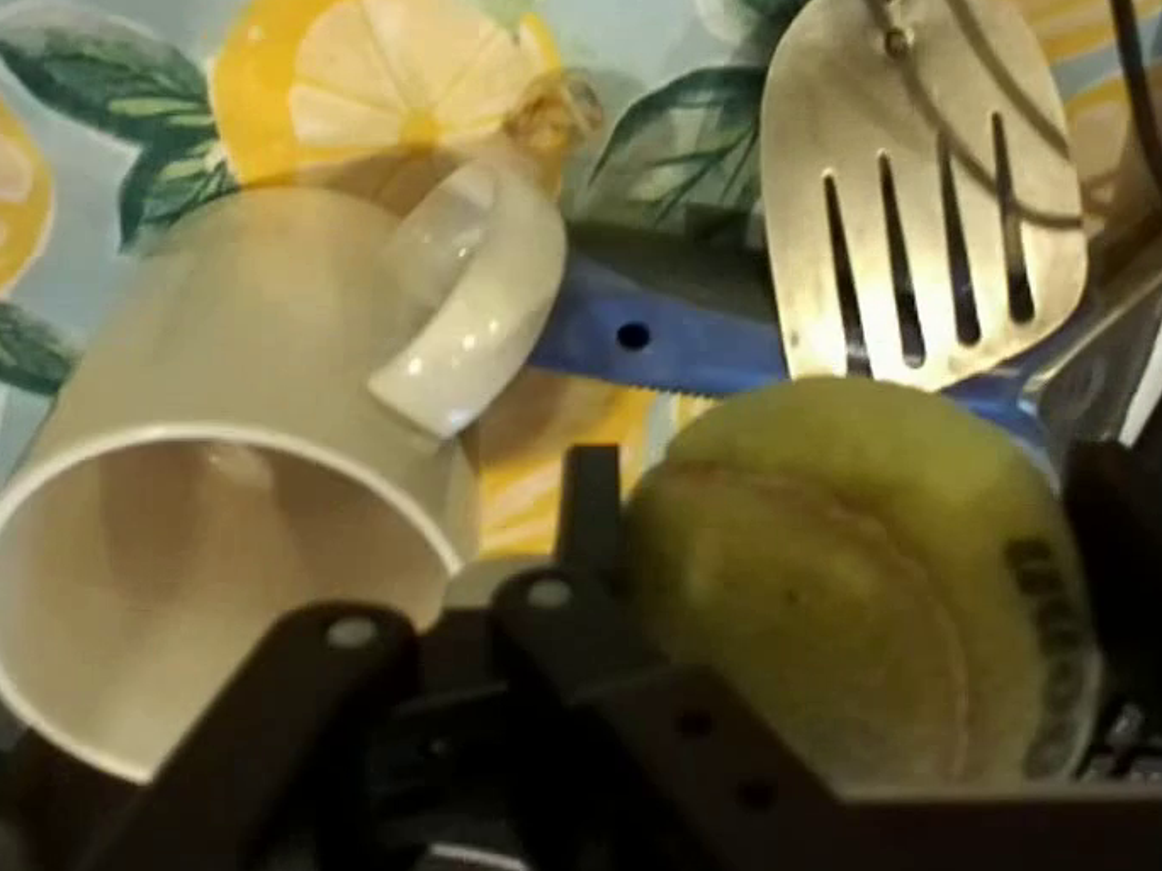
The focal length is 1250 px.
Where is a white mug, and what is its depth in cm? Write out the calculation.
Position in the image: (242, 301)
Opposite edges: (90, 764), (446, 177)
Size in the image = √((446 - 90)² + (764 - 177)²) = 687 px
Physical size ≈ 12.8 cm
Distance = focal length × physical size / size in the image = 1250 × 12.8 / 687 = 23.3 cm
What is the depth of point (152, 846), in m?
0.09
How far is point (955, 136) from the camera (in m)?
0.26
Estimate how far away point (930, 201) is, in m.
0.26
